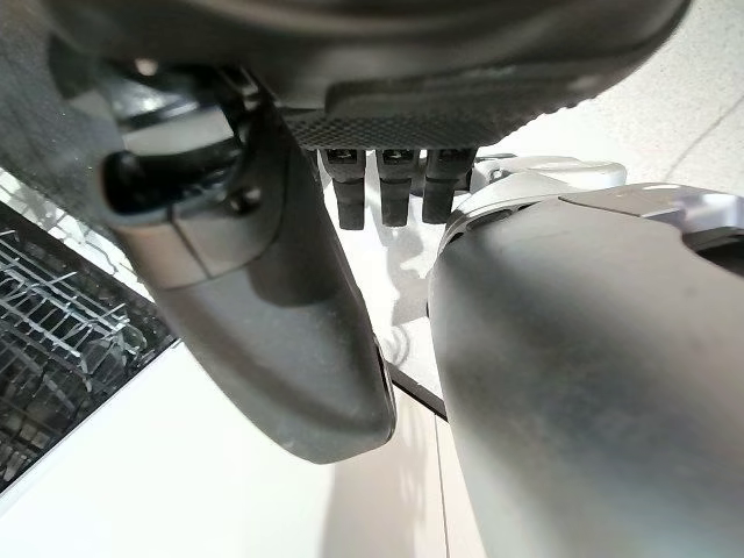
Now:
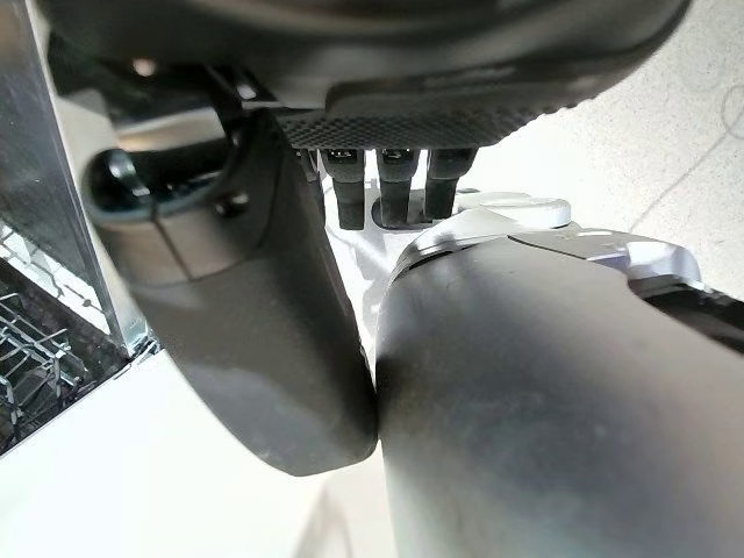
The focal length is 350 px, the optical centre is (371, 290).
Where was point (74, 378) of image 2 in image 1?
[135, 347]
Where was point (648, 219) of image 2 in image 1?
[697, 177]
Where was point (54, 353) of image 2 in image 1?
[114, 326]
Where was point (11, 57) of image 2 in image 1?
hidden
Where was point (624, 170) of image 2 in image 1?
[675, 124]
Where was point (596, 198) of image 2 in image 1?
[643, 155]
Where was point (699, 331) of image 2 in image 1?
out of view
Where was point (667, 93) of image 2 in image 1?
[724, 39]
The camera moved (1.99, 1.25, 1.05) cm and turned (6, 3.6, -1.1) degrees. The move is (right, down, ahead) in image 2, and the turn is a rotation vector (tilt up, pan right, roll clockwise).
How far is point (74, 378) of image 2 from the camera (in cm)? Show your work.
In image 1: (135, 347)
Lens distortion: small
Corrected for the turn = (135, 347) rotated by (-6, -3.6, 1.1) degrees = (94, 384)
Disparity in x = 94 − 74 = 20 px
Pixels from centre = 94 − 371 = -277 px
Depth = (focal length × move right − pixels from centre × move ahead) / disparity = (350 × 1.99 − (-277) × 1.05) / 20 = (696.5 − (-290.85)) / 20 = 987.35 / 20 = 49.4 cm
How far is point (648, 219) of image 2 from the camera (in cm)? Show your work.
In image 1: (697, 177)
Lens distortion: small
Corrected for the turn = (697, 177) rotated by (-6, -3.6, 1.1) degrees = (652, 227)
Disparity in y = 227 − 219 = 8 px, too small to triangulate
Estimated depth ≈ 66.2 cm
